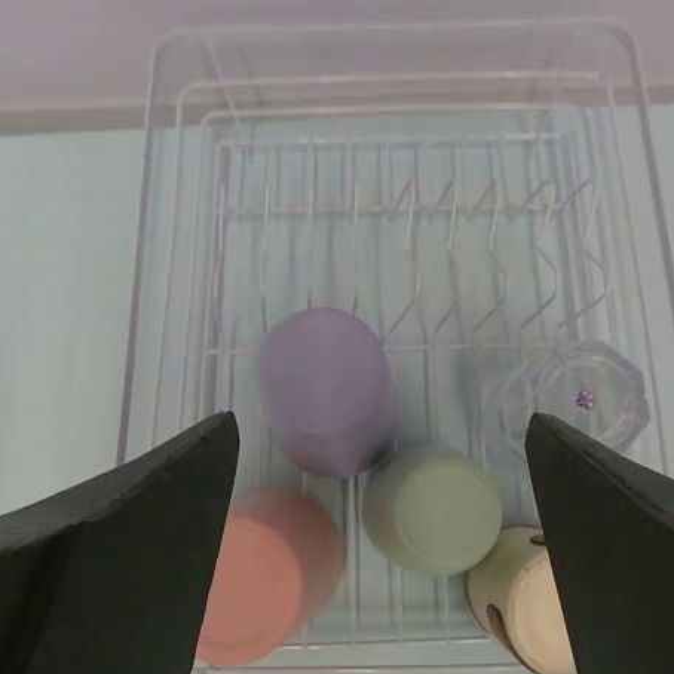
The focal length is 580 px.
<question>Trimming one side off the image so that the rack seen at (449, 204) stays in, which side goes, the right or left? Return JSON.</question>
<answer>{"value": "left"}</answer>
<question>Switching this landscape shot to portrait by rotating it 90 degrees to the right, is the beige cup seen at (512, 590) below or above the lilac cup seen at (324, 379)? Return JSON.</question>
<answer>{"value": "below"}</answer>
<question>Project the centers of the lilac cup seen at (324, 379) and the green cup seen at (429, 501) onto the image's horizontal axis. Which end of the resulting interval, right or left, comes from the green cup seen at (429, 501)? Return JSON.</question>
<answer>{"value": "right"}</answer>
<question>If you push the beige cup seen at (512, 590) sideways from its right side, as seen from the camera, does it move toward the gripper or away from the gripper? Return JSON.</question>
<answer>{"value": "toward the gripper"}</answer>
